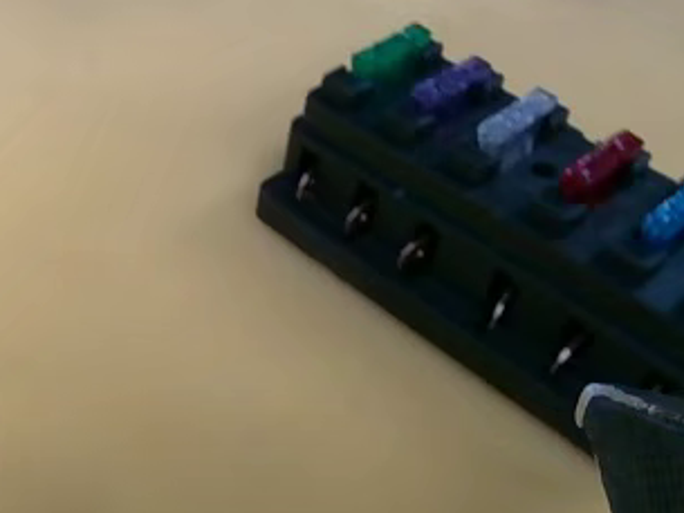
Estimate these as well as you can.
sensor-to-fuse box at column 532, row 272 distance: 6.2 in.
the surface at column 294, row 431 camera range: 5.9 in.
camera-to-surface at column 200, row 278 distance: 6.9 in.
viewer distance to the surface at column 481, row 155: 6.5 in.
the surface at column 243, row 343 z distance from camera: 6.4 in.
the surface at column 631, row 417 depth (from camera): 3.8 in.
